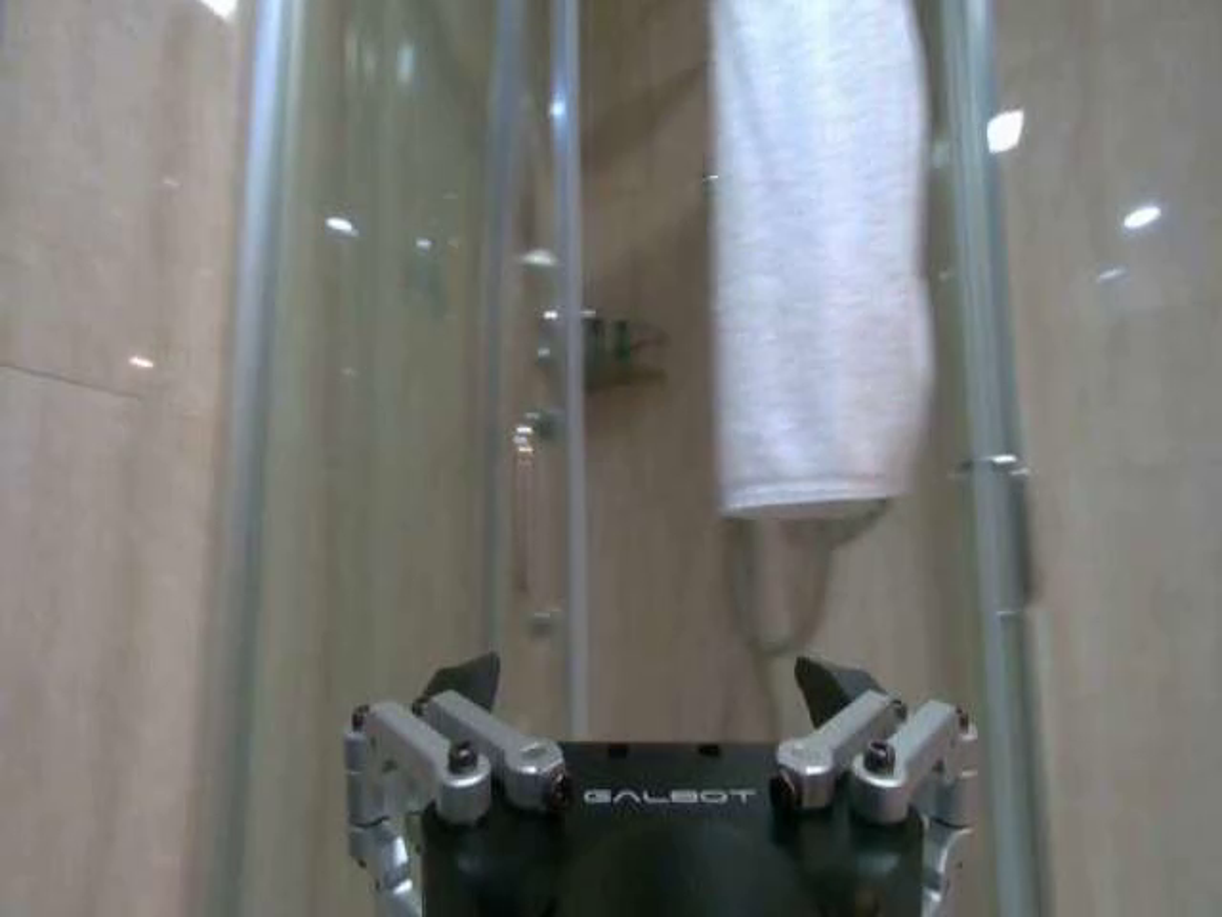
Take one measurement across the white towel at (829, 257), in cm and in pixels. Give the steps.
True span ≈ 15.3 cm
Endpoints: (716, 259), (922, 257)
Span in pixels = √((922 - 716)² + (259 - 257)²) = 206 px
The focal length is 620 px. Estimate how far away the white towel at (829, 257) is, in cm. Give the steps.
Distance = focal length · true span / span in pixels = 620 · 15.3 / 206 = 46.0 cm
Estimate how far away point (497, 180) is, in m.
0.595
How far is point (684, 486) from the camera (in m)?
1.339
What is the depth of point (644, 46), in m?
1.521
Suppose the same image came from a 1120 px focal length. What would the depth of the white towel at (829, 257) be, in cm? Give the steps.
Distance = focal length · true span / span in pixels = 1120 · 15.3 / 206 = 83.2 cm
